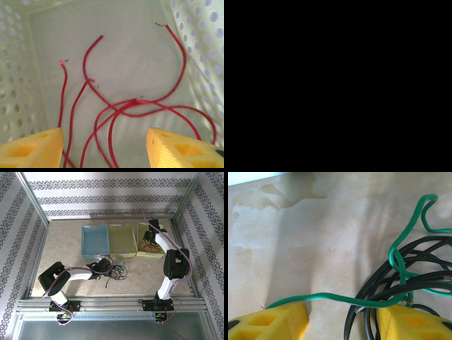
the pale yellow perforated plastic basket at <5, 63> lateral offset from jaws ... Left by 9 cm.
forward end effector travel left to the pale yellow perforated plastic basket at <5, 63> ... 7 cm.
